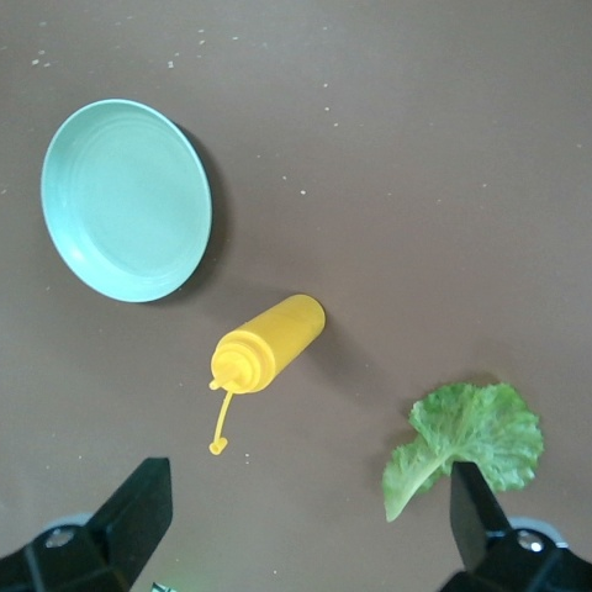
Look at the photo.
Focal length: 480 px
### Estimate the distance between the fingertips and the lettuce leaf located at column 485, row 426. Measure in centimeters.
30.8 cm

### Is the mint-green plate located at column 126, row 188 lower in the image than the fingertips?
no

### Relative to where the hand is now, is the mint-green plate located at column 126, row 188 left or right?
left

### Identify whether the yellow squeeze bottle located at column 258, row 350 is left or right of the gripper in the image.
left

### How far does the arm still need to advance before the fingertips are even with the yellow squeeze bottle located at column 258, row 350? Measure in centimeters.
17.2 cm

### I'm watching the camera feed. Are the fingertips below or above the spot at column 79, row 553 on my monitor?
above

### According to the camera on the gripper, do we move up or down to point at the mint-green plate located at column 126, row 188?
up

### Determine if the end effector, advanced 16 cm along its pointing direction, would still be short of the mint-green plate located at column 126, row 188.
yes

